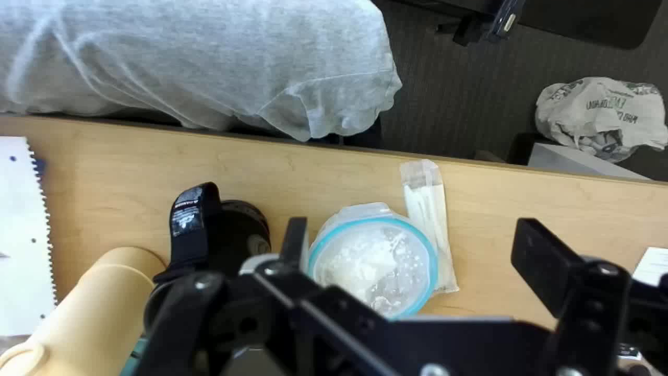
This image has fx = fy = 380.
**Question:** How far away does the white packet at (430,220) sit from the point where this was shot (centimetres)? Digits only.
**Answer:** 51.7

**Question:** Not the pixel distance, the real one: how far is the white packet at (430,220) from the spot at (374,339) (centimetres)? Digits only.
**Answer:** 45.3

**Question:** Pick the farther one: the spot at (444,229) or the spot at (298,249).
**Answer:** spot at (444,229)

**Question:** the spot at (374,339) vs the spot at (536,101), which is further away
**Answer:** spot at (536,101)

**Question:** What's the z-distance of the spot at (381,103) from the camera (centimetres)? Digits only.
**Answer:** 33.0

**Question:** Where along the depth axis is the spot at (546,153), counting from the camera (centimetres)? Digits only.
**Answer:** 117.1

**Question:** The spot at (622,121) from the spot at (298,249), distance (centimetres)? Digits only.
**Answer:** 140.6

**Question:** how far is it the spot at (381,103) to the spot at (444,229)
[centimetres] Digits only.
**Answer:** 26.0

